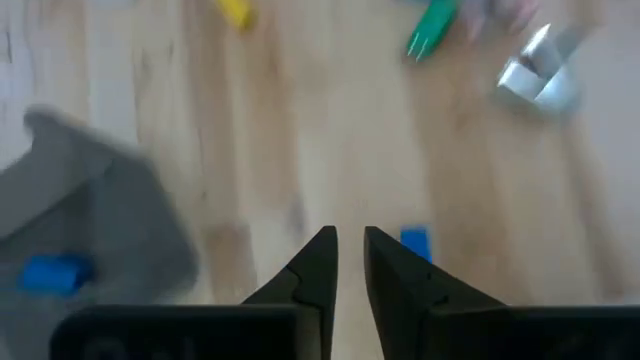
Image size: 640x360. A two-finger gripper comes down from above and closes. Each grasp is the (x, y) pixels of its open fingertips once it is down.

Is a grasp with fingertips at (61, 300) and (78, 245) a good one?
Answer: Yes

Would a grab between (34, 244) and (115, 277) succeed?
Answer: Yes

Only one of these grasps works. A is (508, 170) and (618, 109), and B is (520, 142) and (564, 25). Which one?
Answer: B

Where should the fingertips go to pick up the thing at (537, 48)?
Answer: [[475, 121], [581, 61]]

